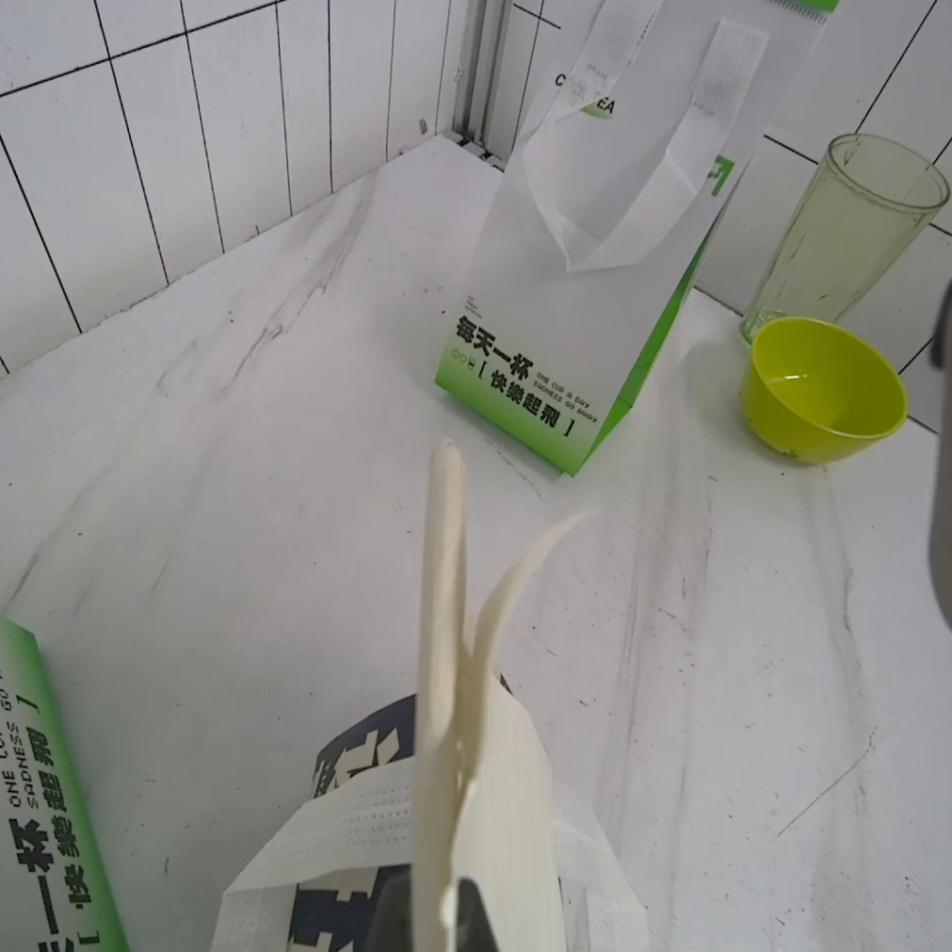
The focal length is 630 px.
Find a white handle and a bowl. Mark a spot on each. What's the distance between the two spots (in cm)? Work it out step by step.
White handle: at (626, 243), depth ≈ 34.0 cm
Bowl: at (820, 388), depth ≈ 49.2 cm
Offset in the image plane ≈ 20.2 cm
Depth offset = 49.2 - 34.0 = 15.2 cm
Straight-line distance = √(offset in the image plane² + depth offset²) = √(20.2² + 15.2²) = 25.3 cm
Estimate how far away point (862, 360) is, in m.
0.47
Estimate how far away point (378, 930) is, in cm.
8.3
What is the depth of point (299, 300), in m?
0.49
